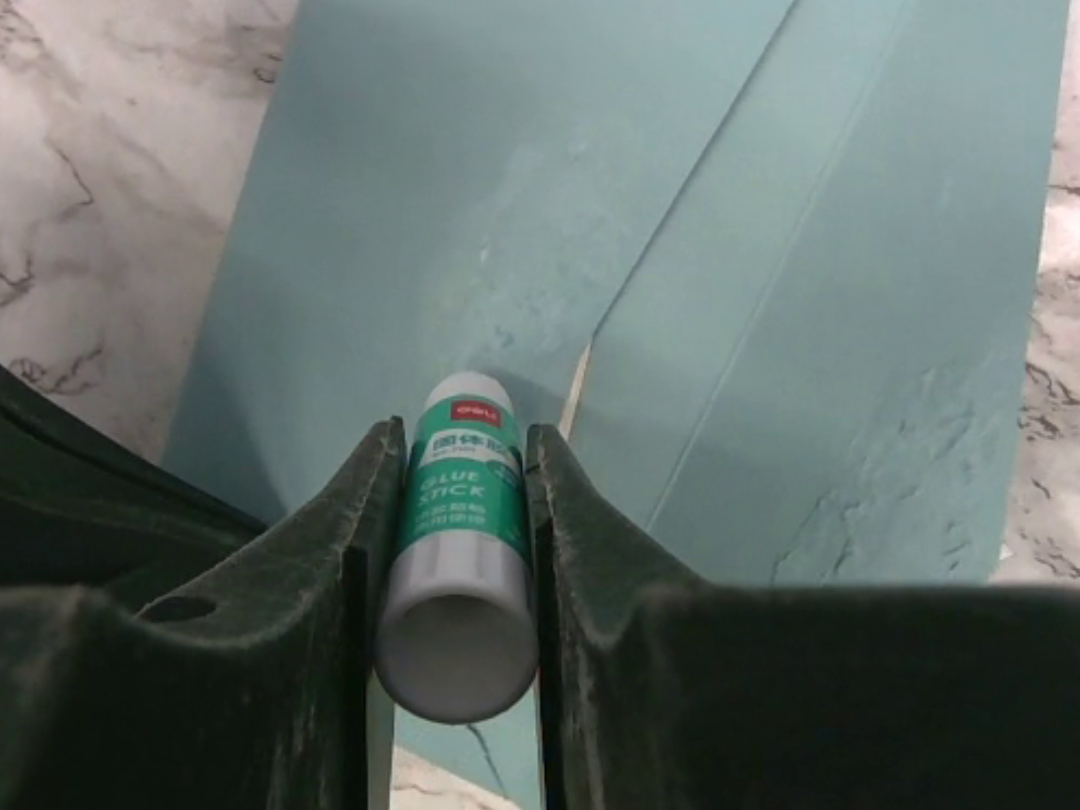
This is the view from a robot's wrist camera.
grip width for the glue stick located at 456,632: 1.7 cm.
depth to the glue stick located at 456,632: 9.9 cm.
true distance the red label located at 467,408 to the glue stick located at 456,632: 5.1 cm.
